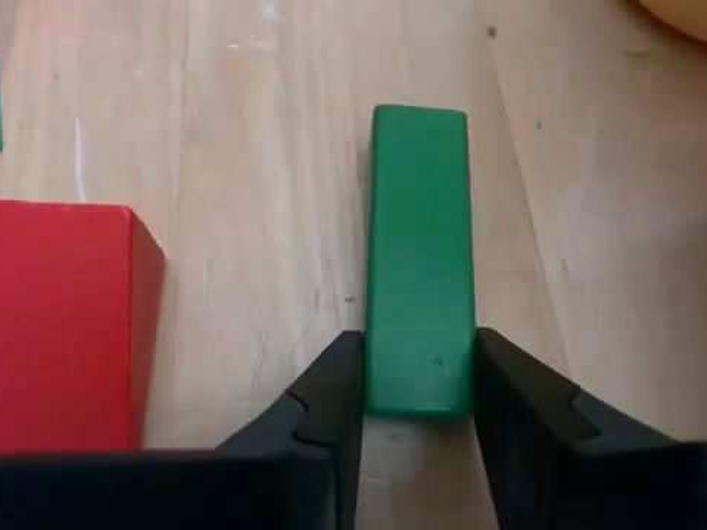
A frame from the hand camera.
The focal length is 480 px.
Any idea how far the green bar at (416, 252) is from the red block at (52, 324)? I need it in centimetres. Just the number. 7
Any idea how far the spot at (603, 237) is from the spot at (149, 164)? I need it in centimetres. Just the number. 12
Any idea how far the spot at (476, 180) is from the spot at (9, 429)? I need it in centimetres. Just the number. 11
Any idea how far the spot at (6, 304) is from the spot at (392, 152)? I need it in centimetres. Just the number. 8
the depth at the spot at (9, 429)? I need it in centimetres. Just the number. 8
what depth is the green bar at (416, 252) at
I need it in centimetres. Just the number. 10
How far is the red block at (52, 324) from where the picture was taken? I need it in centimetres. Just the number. 9
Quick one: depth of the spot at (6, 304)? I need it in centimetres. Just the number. 9
